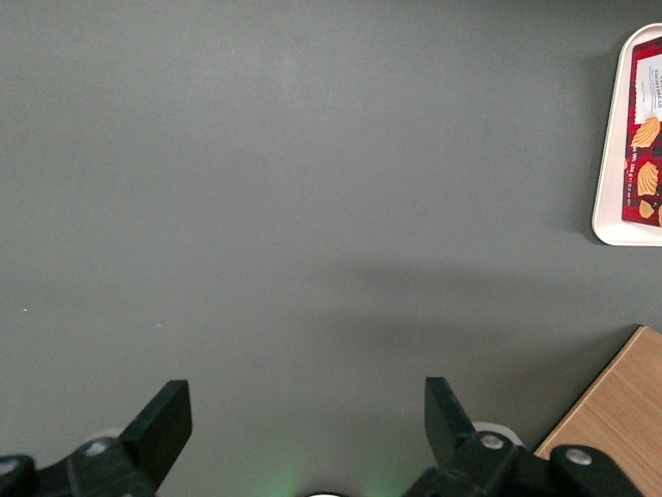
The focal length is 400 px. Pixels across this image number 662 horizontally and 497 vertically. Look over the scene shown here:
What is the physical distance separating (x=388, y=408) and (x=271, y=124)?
0.446 metres

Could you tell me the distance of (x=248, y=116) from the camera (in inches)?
20.55

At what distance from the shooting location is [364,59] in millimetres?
500

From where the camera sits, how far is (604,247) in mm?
542

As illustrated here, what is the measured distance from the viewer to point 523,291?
1.837 feet

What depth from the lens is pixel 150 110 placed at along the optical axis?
1.726 feet

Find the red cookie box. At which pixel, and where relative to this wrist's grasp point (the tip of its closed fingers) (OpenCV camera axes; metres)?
[643,155], offset (0.392, -0.172, 0.325)

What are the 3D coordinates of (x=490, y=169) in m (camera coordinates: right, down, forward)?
(0.205, -0.111, 0.524)

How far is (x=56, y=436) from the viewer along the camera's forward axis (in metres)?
0.652

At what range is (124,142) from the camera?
0.537m

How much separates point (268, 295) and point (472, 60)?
0.409 metres

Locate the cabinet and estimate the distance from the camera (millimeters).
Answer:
(615, 415), 522 millimeters

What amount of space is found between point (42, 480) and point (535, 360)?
2.015 feet

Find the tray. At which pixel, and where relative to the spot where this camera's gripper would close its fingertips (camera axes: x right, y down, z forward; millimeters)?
(609, 155), offset (367, -178, 349)

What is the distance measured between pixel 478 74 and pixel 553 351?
0.399m

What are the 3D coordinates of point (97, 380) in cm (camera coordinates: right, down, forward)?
(-37.0, 19.8, 62.5)

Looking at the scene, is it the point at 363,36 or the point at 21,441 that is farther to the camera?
the point at 21,441

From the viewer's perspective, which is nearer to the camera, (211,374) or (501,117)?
(501,117)

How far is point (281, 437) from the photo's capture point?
0.633m
